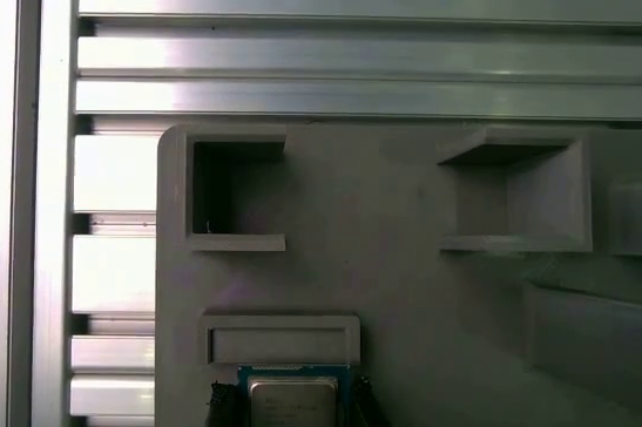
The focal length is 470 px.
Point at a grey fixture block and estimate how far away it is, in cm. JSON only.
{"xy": [520, 178], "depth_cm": 16.9}
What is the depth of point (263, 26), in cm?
19.1
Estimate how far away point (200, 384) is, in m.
0.175
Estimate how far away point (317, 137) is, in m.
0.182
